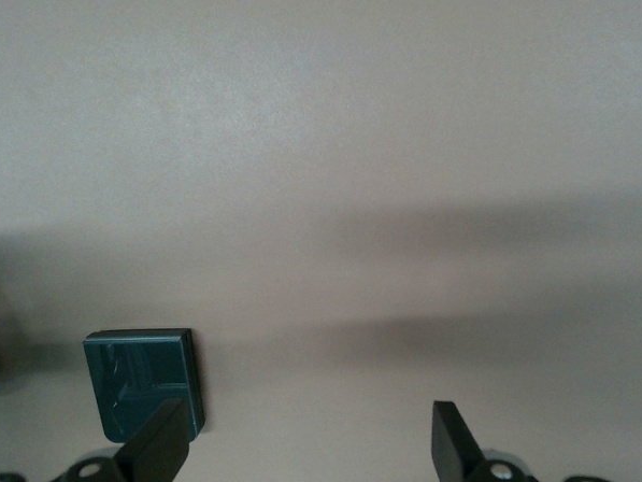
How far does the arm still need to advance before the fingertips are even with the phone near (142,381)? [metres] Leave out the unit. 0.121
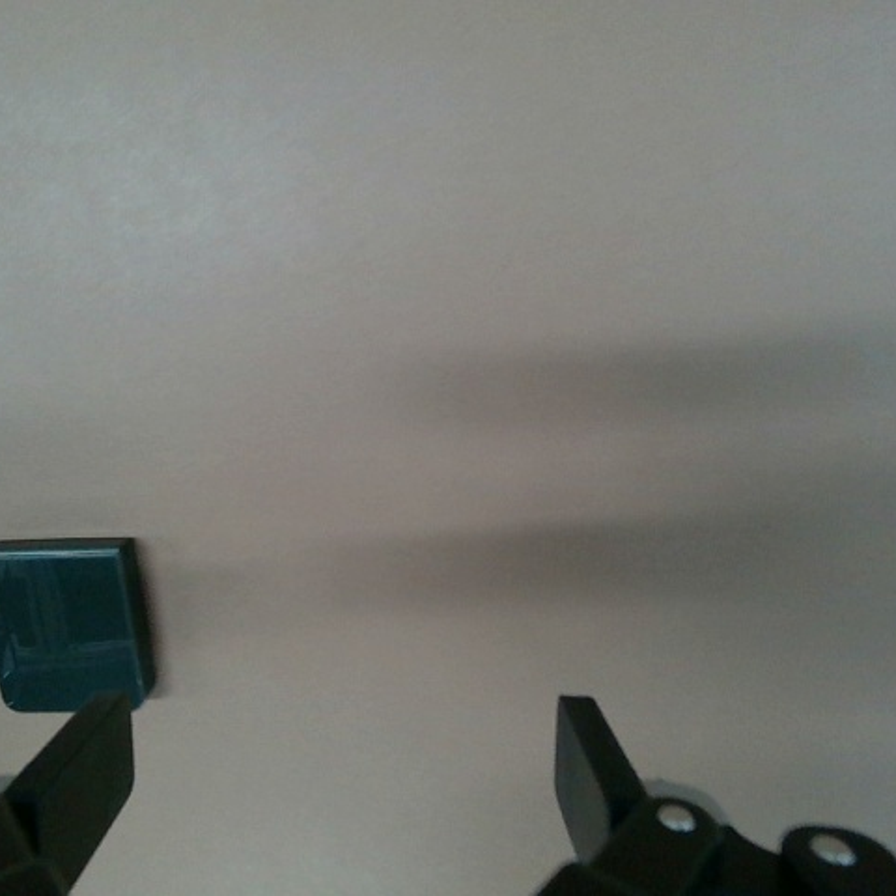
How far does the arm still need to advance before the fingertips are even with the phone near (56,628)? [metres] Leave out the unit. 0.163
